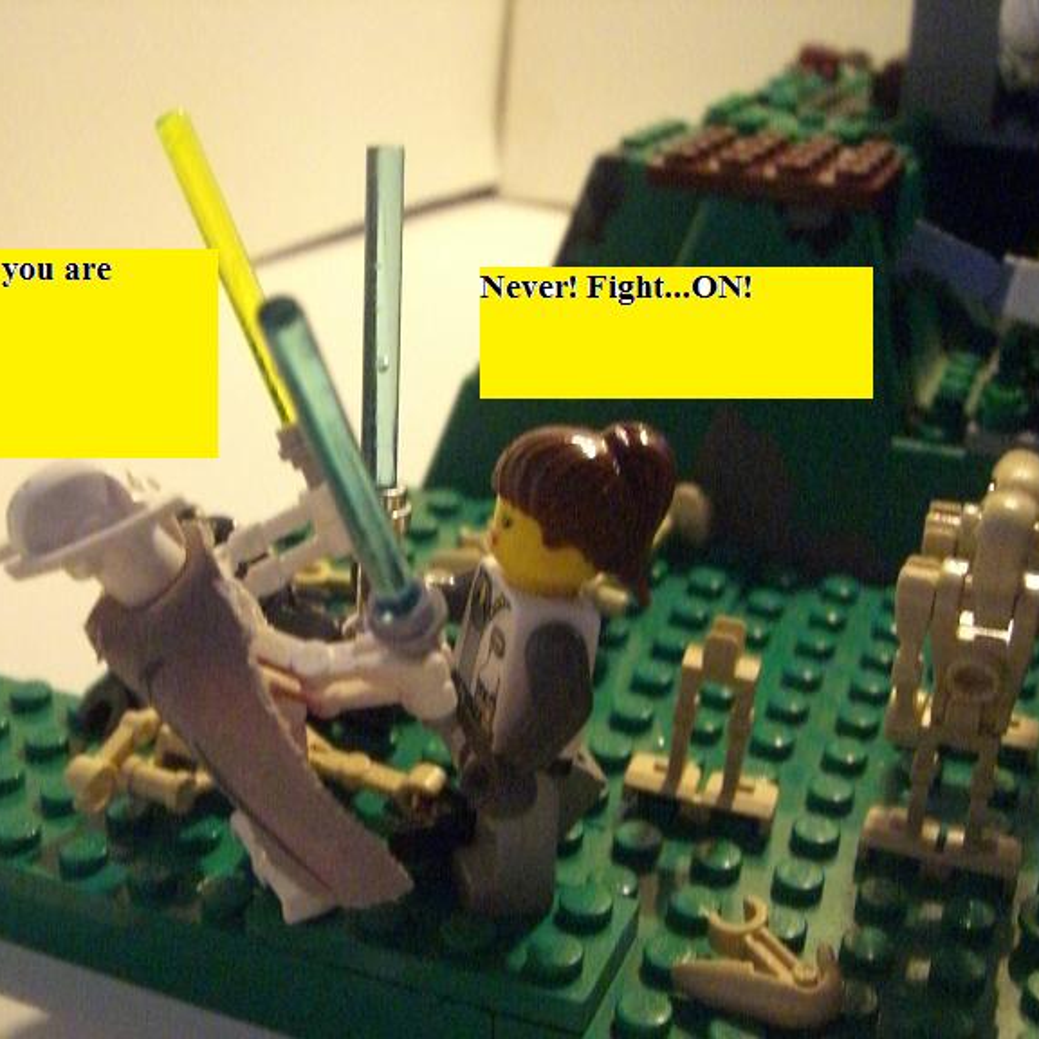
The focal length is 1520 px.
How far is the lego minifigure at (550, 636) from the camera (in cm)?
13.8
